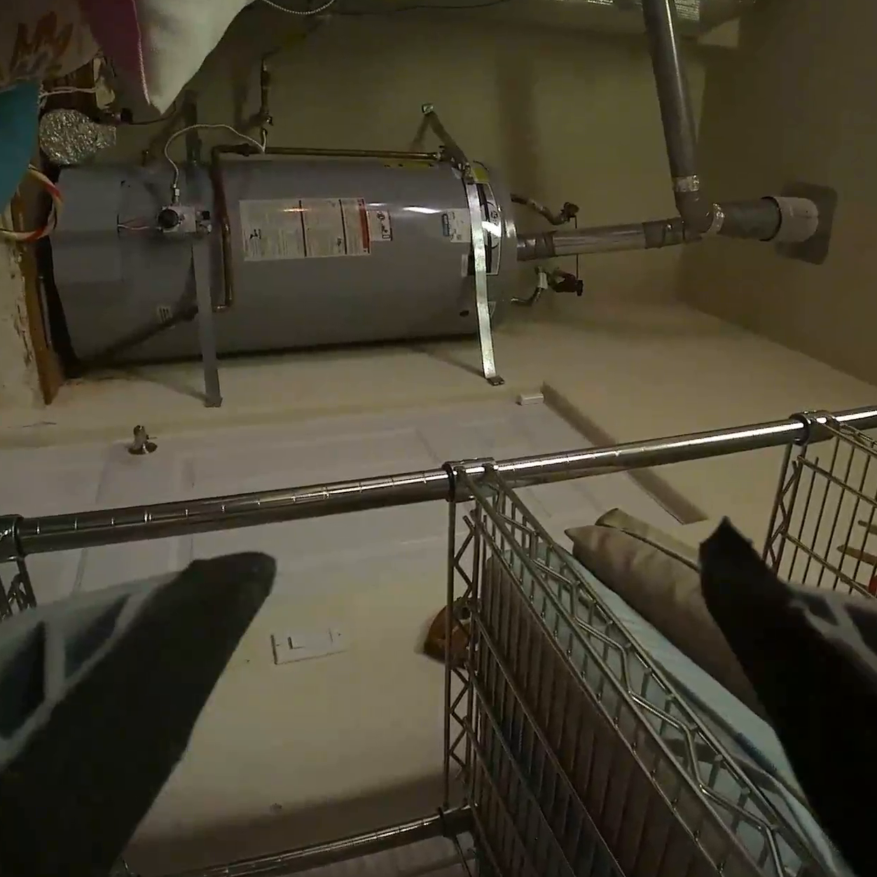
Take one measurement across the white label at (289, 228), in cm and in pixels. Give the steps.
Real span ≈ 39.5 cm
Edge pixels: (238, 231), (371, 225)
Span in pixels = √((371 - 238)² + (231 - 225)²) = 133 px
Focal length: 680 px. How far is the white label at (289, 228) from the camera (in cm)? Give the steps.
Depth = focal length · real span / span in pixels = 680 · 39.5 / 133 = 202.0 cm
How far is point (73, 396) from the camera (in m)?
1.858
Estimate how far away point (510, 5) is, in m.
2.164
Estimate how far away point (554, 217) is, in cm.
283.3
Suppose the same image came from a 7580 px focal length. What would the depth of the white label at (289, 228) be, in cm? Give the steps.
Depth = focal length · real span / span in pixels = 7580 · 39.5 / 133 = 2251.2 cm
